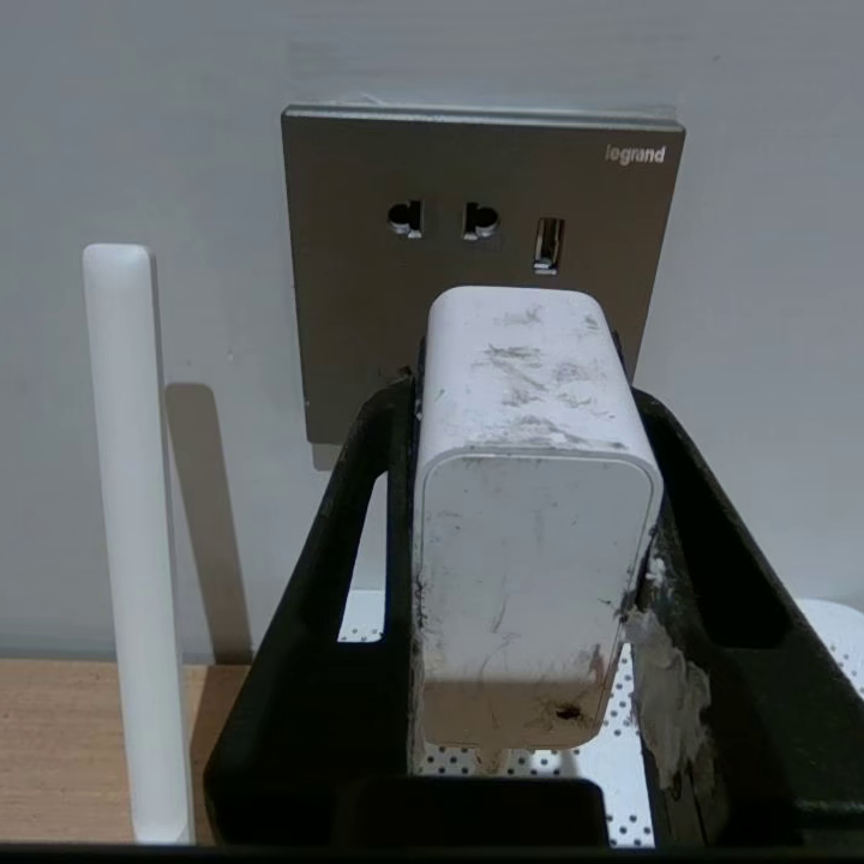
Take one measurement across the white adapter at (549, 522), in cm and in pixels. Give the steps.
Physical size ≈ 3.0 cm
Endpoints: (414, 519), (655, 525)
Size in the image = √((655 - 414)² + (525 - 519)²) = 241 px
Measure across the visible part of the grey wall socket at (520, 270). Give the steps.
Physical size ≈ 8.5 cm
Endpoints: (294, 287), (658, 261)
Size in the image = √((658 - 294)² + (287 - 261)²) = 365 px
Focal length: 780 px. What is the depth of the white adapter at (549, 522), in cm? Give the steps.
Distance from the camera = focal length · physical size / size in the image = 780 · 3.0 / 241 = 9.7 cm
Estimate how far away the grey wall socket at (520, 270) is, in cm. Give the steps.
Distance from the camera = focal length · physical size / size in the image = 780 · 8.5 / 365 = 18.2 cm
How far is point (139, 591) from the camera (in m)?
0.173
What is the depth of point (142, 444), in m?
0.164
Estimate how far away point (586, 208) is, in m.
0.173
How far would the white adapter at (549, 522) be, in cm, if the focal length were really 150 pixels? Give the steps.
Distance from the camera = focal length · physical size / size in the image = 150 · 3.0 / 241 = 1.9 cm
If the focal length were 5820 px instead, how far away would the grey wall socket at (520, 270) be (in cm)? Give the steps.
Distance from the camera = focal length · physical size / size in the image = 5820 · 8.5 / 365 = 135.5 cm
